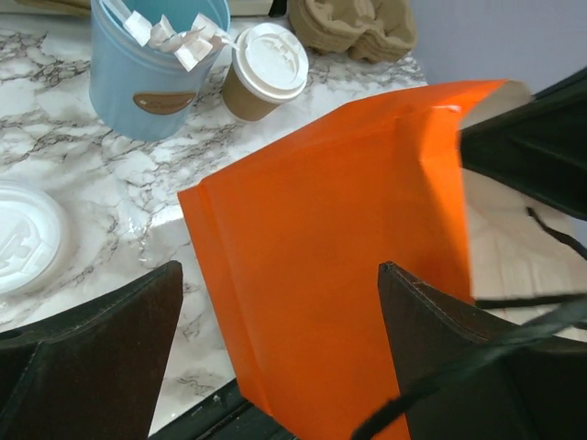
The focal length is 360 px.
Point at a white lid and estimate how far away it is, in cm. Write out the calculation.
Location: (270, 60)
Opposite edges: (242, 33), (300, 92)
Size in pixels = √((300 - 242)² + (92 - 33)²) = 83 px
True size ≈ 8.7 cm
Depth = focal length × true size / size in pixels = 360 × 8.7 / 83 = 37.7 cm
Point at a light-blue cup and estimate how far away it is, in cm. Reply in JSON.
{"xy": [143, 92], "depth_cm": 31.4}
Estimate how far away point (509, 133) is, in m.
0.181
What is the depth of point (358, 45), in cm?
55.0
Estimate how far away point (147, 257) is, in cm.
37.9
